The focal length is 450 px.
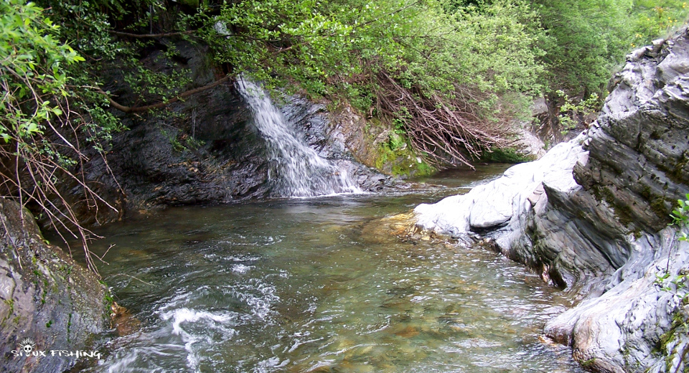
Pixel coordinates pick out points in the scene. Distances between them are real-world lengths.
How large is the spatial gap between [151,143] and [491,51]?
10956 millimetres

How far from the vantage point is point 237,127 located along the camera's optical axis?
1159cm

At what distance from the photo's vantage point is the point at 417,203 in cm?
1028

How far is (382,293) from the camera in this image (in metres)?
5.12

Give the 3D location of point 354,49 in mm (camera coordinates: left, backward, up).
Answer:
(-224, -10375, 3173)

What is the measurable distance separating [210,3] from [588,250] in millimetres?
9125

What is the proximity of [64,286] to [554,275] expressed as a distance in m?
5.20

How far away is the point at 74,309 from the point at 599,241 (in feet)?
17.3

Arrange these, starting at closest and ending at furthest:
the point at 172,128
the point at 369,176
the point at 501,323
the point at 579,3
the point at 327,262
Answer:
the point at 501,323 < the point at 327,262 < the point at 172,128 < the point at 369,176 < the point at 579,3

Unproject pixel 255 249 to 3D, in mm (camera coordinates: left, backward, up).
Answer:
(1353, -6859, -958)

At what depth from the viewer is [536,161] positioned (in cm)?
735

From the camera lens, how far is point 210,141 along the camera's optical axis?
11266mm

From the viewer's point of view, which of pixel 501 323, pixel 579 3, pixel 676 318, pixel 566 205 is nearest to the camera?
pixel 676 318

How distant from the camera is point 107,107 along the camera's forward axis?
9562mm

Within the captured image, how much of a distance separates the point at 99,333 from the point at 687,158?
5292 millimetres

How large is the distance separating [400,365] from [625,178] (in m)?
2.79

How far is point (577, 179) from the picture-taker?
492cm

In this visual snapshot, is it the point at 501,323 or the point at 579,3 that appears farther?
the point at 579,3

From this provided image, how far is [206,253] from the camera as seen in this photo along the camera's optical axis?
662 centimetres

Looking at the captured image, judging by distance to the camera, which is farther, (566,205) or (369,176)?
(369,176)

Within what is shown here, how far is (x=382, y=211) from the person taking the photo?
373 inches

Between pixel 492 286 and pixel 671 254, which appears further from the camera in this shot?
pixel 492 286

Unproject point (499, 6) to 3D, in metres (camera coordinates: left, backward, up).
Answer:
(-5.39, -15.66, 6.26)
